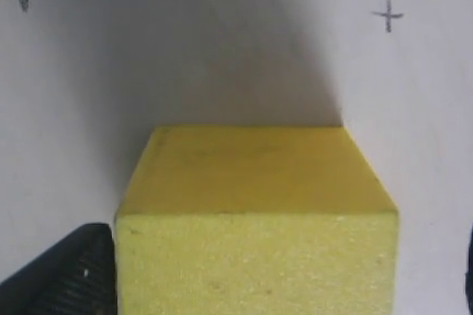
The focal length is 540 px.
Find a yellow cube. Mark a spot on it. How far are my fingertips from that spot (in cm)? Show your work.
Where the fingertips would meet: at (292, 261), depth ≈ 12.0 cm
Yellow cube: at (257, 290), depth ≈ 11.7 cm
Ahead = object depth - fingertip depth = 11.7 - 12.0 = -0.3 cm
Right of the fingertips ≈ -0.8 cm
Down from the fingertips ≈ 0.5 cm
Straight-line distance = √(ahead² + right² + down²) = √((-0.3)² + (-0.8)² + 0.5²) = 1.0 cm
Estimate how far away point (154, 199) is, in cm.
11.6
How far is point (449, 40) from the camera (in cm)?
17.0
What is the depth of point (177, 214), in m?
0.111
